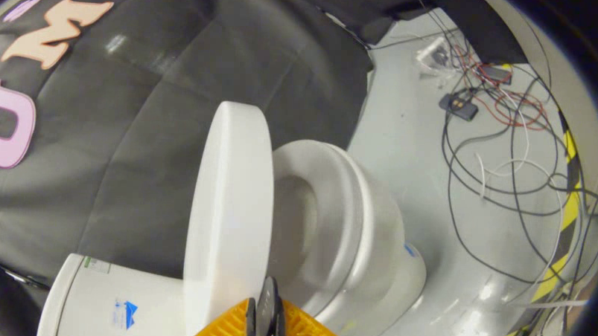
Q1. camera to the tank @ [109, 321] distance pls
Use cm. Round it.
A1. 24 centimeters.

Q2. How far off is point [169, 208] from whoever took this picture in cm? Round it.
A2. 61 centimeters.

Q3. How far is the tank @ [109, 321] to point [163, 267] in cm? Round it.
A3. 37 centimeters.

